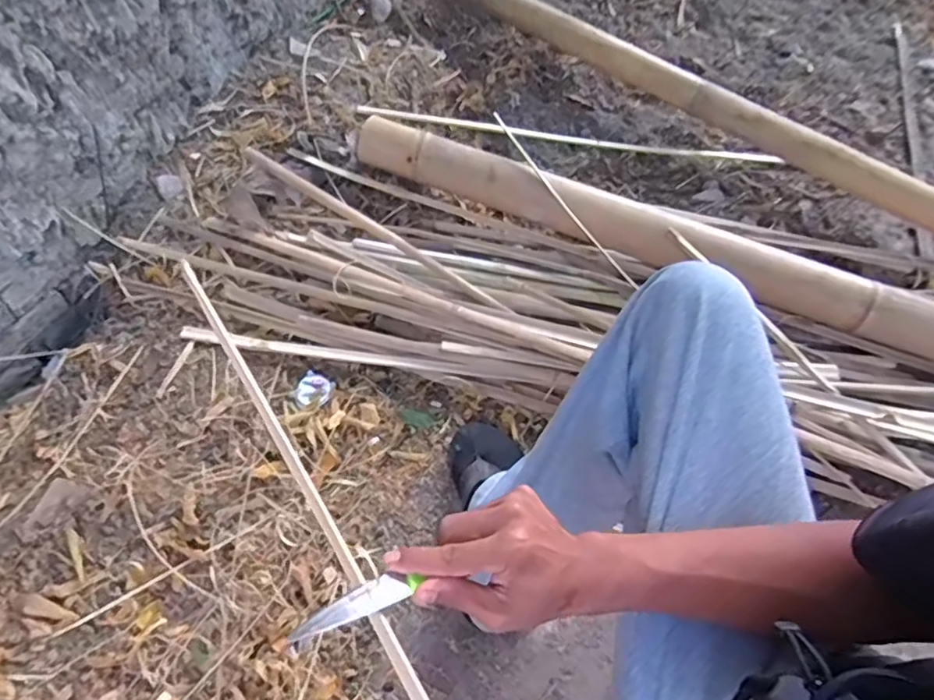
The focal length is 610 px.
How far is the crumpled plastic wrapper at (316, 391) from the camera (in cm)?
87.4
